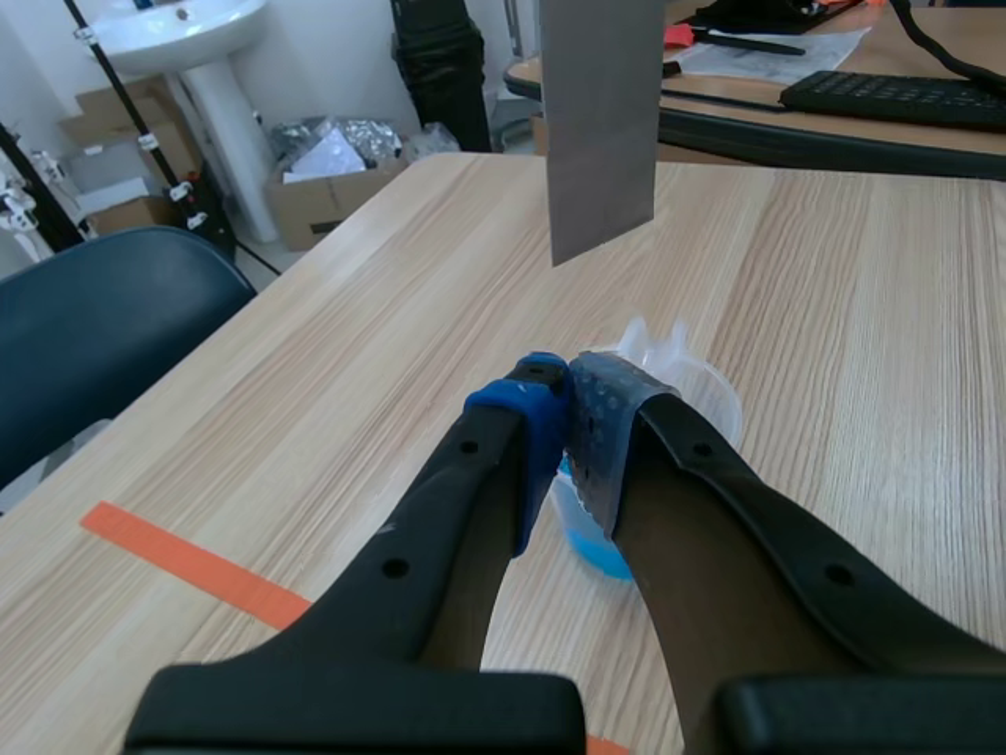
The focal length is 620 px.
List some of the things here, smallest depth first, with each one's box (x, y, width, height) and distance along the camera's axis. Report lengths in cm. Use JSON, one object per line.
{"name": "gray metal plate", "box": [541, 0, 124, 264], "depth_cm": 15.3}
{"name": "clear plastic cup", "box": [552, 318, 190, 262], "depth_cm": 27.5}
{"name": "dark blue chair", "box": [0, 228, 255, 261], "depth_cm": 52.3}
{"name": "black keyboard", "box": [780, 71, 226, 60], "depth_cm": 53.2}
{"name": "white paper sheet", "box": [674, 28, 195, 57], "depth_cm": 71.3}
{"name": "white pedestal sink", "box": [91, 0, 187, 242], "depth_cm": 185.2}
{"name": "cardboard box", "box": [90, 197, 91, 39], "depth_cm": 192.8}
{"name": "white paper sheet", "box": [283, 127, 83, 57], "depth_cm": 205.3}
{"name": "black trash bin", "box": [391, 0, 101, 151], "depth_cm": 207.1}
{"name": "cardboard box", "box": [266, 160, 141, 92], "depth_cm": 207.6}

